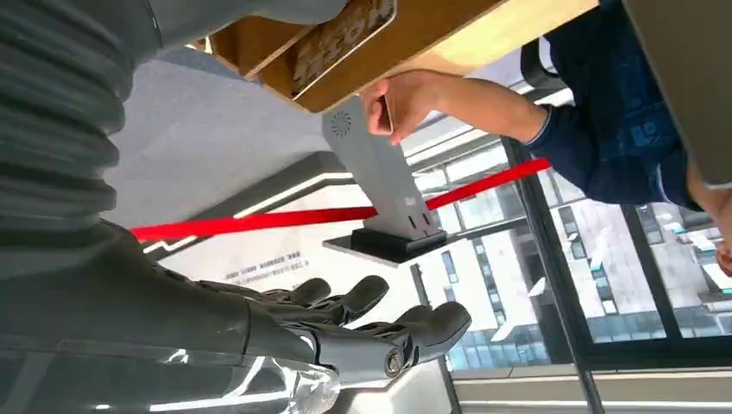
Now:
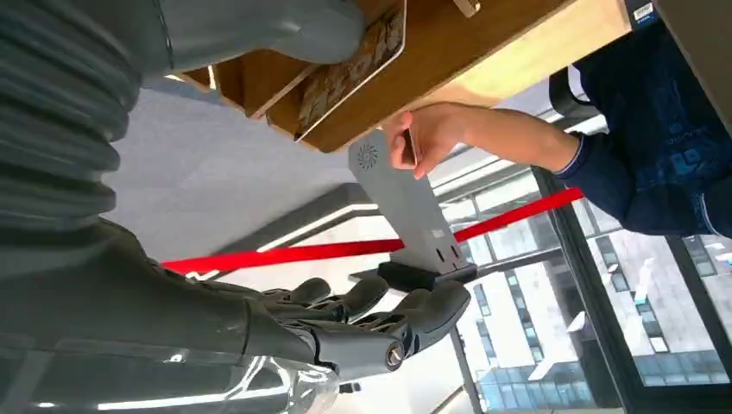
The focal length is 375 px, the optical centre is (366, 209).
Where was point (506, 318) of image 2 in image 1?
[472, 285]
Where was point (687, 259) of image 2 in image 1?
[639, 228]
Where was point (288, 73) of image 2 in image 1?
[283, 35]
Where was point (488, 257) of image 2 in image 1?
[457, 225]
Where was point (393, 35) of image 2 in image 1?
[384, 3]
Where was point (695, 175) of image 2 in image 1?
[651, 147]
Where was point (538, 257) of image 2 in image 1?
[504, 226]
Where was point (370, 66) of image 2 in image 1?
[364, 30]
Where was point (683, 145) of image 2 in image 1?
[642, 118]
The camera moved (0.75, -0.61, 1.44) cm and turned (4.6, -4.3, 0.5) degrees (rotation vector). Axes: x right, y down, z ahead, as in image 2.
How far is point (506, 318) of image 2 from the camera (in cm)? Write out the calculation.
In image 1: (472, 285)
Lens distortion: small
Without the rotation = (472, 285) rotated by (-4.6, 4.3, -0.5) degrees = (506, 318)
Shift in x = 506 − 506 = 0 px, too small to triangulate
Estimated depth ≈ 360.2 cm
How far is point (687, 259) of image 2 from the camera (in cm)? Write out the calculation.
In image 1: (639, 228)
Lens distortion: small
Without the rotation = (639, 228) rotated by (-4.6, 4.3, -0.5) degrees = (687, 258)
Shift in y = 258 − 259 = -1 px, too small to triangulate
Estimated depth ≈ 250.7 cm
